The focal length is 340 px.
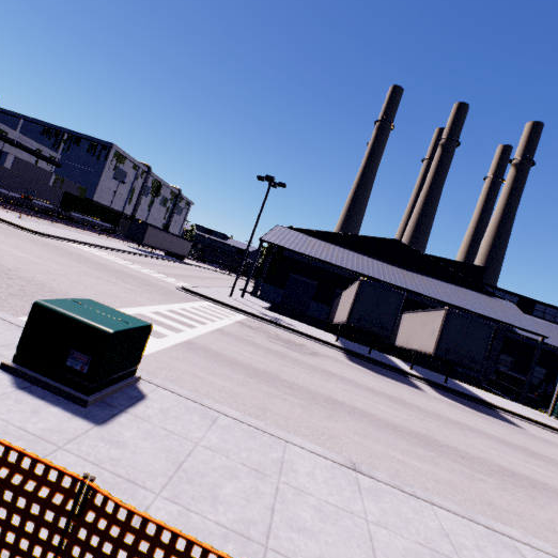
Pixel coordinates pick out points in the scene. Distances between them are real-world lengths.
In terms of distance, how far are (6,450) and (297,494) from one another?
11.9 ft

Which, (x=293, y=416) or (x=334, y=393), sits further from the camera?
(x=334, y=393)

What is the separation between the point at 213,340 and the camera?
1247cm

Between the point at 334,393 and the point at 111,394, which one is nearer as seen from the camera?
the point at 111,394

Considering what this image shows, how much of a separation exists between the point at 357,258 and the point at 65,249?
24187mm

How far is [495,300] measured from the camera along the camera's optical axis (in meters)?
32.7

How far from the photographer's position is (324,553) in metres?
3.84

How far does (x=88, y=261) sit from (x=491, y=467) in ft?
70.7

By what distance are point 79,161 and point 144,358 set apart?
67.3 m

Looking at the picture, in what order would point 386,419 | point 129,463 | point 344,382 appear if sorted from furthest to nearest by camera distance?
point 344,382
point 386,419
point 129,463

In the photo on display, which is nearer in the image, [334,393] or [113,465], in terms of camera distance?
[113,465]

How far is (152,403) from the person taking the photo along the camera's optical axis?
5.66 metres

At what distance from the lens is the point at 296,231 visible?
118 ft

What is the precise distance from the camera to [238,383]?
8.98 metres

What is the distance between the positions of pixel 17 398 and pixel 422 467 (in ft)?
26.1

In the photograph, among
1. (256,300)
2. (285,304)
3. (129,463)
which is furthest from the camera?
(285,304)

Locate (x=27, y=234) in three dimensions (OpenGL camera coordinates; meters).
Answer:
(-17.15, 3.02, -22.69)

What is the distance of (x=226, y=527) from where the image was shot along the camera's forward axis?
366 cm

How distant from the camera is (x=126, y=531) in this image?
84.9 inches

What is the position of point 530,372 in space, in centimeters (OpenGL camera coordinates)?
(1963, -728, -2762)

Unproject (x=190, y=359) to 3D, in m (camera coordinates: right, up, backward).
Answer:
(-2.44, -2.21, -9.43)

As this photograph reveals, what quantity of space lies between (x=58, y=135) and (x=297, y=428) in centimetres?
7512

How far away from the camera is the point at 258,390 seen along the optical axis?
8.96 meters
